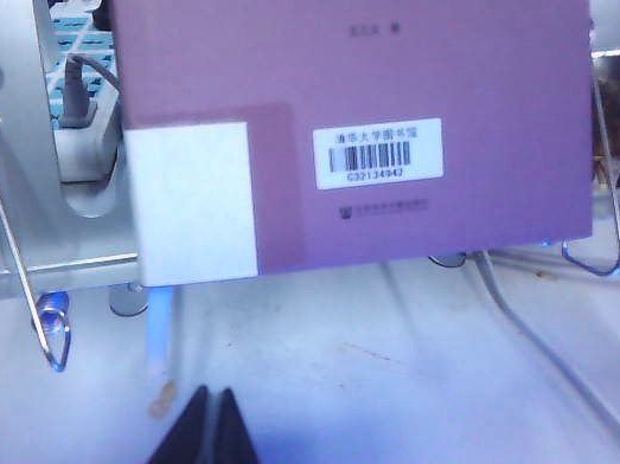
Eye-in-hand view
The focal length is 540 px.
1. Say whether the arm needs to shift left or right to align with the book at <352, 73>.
right
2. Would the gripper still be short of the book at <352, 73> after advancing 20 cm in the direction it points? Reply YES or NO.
NO
